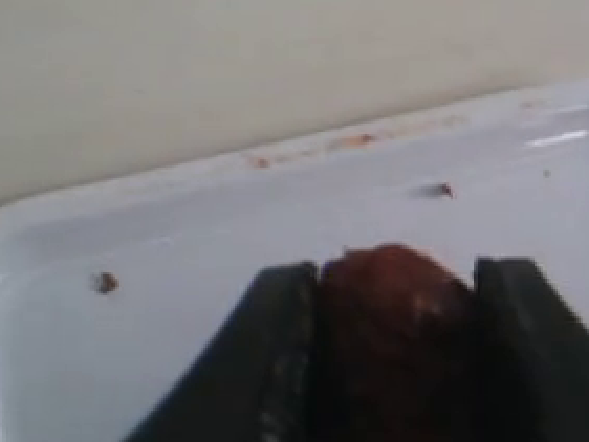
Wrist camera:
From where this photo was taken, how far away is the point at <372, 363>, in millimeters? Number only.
116
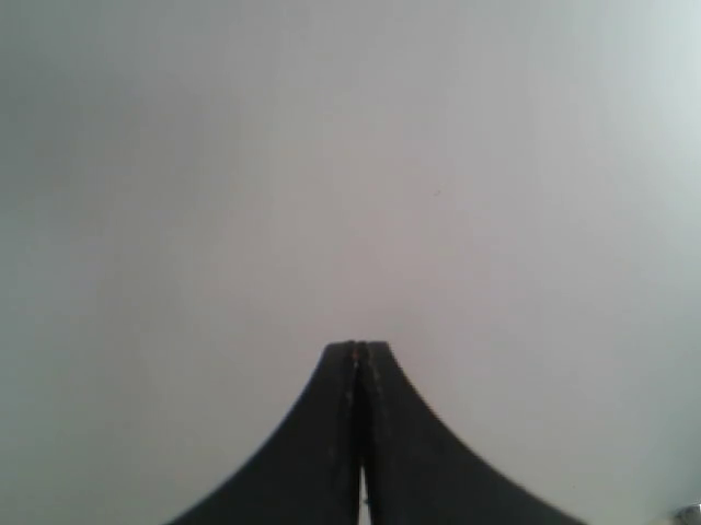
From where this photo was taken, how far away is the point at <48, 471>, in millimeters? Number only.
559
